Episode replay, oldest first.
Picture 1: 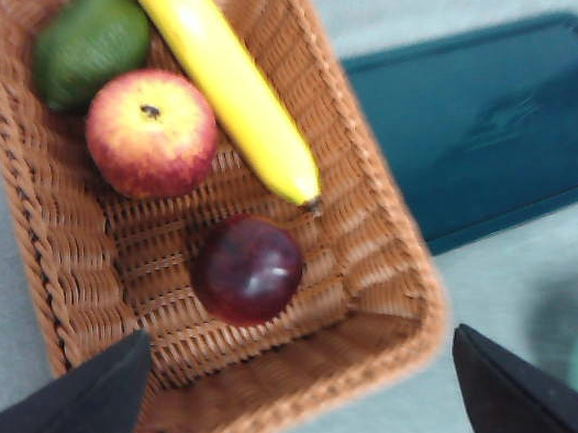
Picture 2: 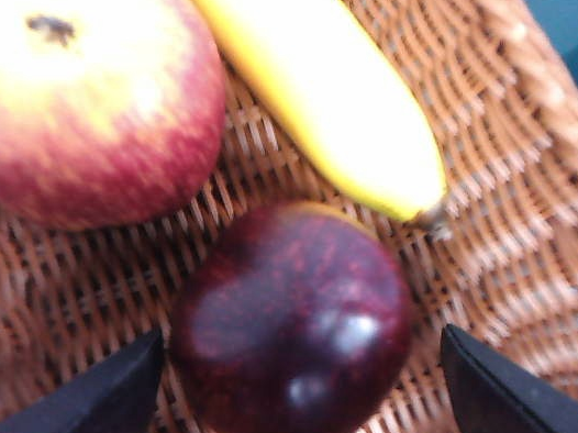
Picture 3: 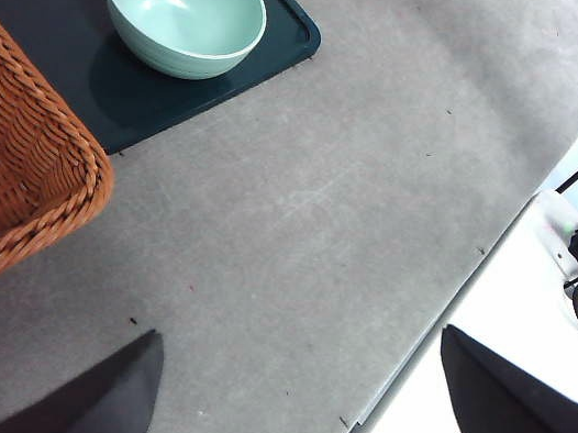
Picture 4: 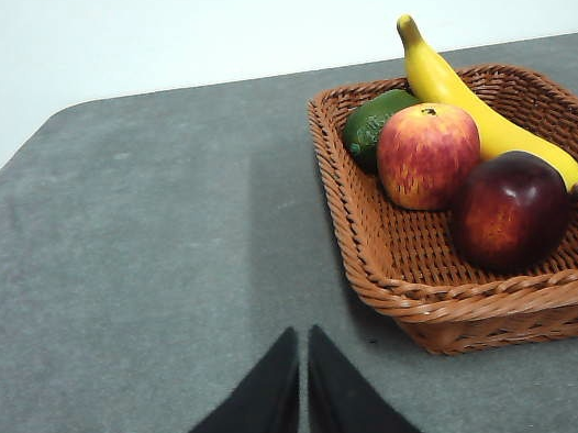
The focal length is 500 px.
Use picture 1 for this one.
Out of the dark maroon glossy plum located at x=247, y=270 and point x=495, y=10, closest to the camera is the dark maroon glossy plum located at x=247, y=270.
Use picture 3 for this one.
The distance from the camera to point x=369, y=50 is 53.2 centimeters.
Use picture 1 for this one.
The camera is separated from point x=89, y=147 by 26.9 centimeters.
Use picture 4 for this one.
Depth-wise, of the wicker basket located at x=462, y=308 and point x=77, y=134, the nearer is the wicker basket located at x=462, y=308.
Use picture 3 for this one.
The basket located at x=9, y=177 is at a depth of 32.0 centimeters.
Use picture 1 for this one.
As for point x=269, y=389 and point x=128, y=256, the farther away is point x=128, y=256.
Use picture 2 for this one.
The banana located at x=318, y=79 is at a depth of 14.3 centimeters.
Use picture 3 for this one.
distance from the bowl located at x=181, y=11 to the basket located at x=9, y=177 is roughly 20.9 centimeters
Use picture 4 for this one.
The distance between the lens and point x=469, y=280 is 28.6 centimeters.
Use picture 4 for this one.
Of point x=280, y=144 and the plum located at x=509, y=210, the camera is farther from point x=280, y=144.
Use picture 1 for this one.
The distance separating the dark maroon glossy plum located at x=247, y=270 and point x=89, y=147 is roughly 10.8 centimeters.
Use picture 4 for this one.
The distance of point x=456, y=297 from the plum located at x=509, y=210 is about 8.0 centimeters.
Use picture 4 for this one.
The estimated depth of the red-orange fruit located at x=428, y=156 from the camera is 31.8 centimeters.
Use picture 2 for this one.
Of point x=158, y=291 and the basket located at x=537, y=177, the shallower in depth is the basket located at x=537, y=177.
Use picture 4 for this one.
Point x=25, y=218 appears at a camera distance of 44.1 centimeters.
